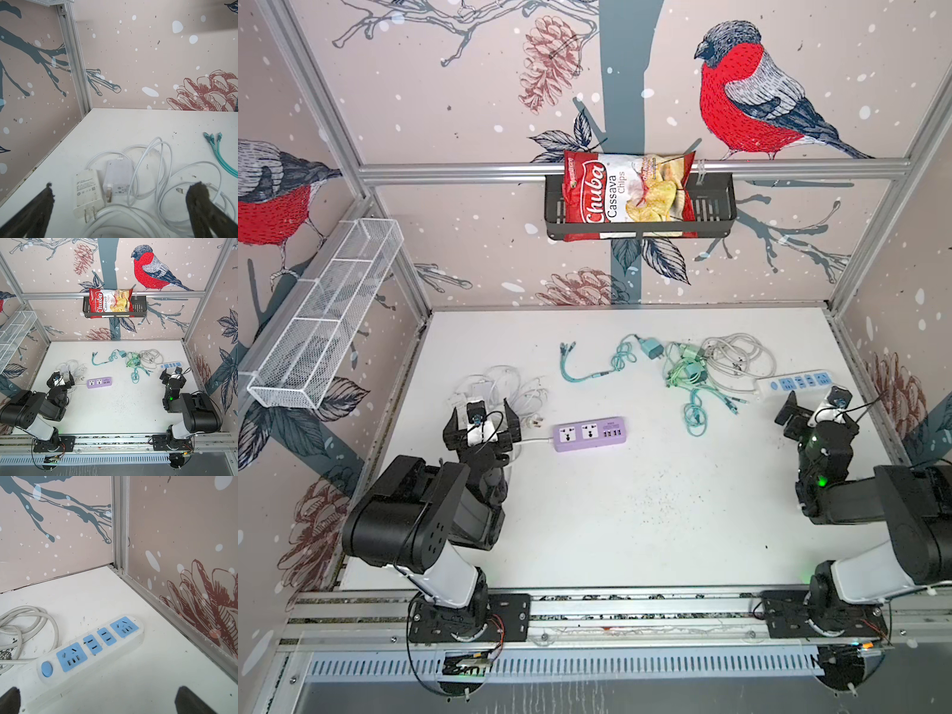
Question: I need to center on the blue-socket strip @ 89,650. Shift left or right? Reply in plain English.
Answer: Looks like left.

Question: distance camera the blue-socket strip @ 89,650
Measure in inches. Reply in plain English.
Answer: Maybe 8.6 inches.

